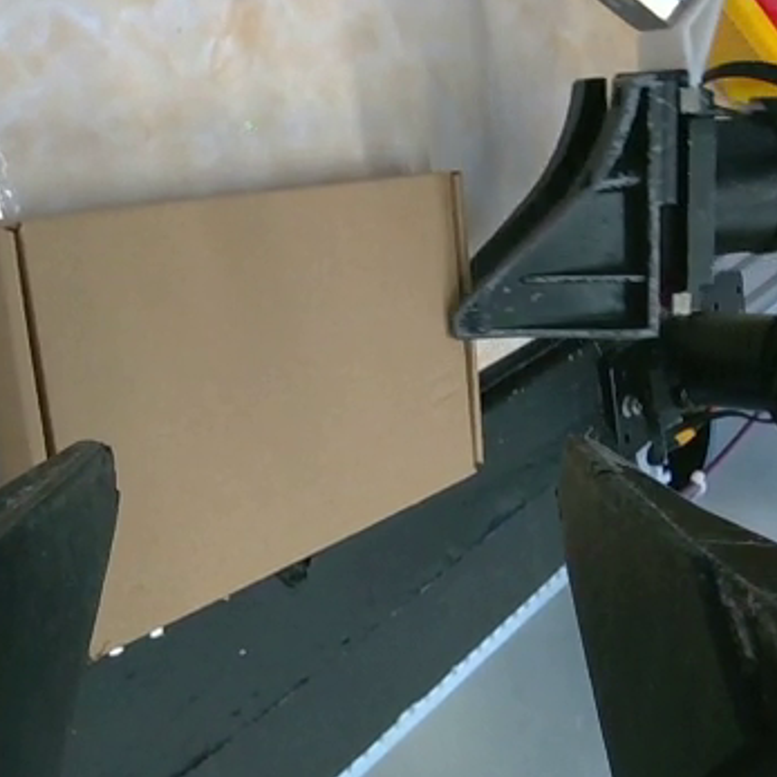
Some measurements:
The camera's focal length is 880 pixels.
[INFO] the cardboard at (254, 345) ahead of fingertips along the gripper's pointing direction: 11.1 cm
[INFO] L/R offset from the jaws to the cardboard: left: 2.7 cm
